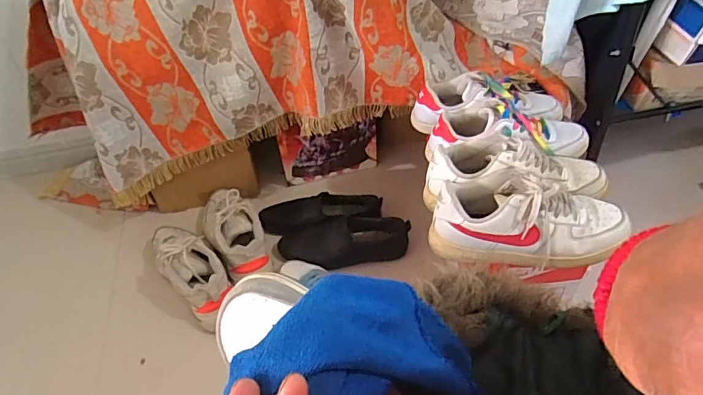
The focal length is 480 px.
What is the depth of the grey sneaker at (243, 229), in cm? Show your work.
Edge pixels: (215, 191), (268, 271)
True size parallel to the image plane ≈ 17.3 cm
Apparent size = √((268 − 215)² + (271 − 191)²) = 96 px
Depth = focal length × true size / apparent size = 480 × 17.3 / 96 = 86.5 cm
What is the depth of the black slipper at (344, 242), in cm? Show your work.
Edge pixels: (276, 248), (411, 227)
True size parallel to the image plane ≈ 26.1 cm
Apparent size = √((411 − 276)² + (248 − 227)²) = 137 px
Depth = focal length × true size / apparent size = 480 × 26.1 / 137 = 91.4 cm
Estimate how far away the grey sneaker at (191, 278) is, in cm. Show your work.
Edge pixels: (157, 228), (219, 308)
True size parallel to the image plane ≈ 17.2 cm
Apparent size = √((219 − 157)² + (308 − 228)²) = 101 px
Depth = focal length × true size / apparent size = 480 × 17.2 / 101 = 81.7 cm
